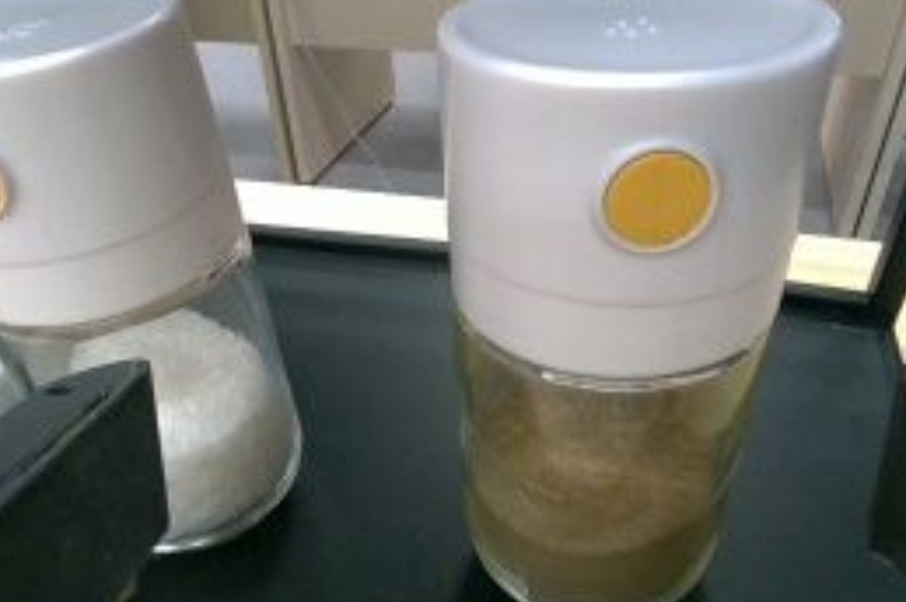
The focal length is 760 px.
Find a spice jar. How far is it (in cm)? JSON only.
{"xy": [638, 71], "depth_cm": 9.7}
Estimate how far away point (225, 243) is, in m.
0.159
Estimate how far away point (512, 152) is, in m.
0.106
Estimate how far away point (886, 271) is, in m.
0.251
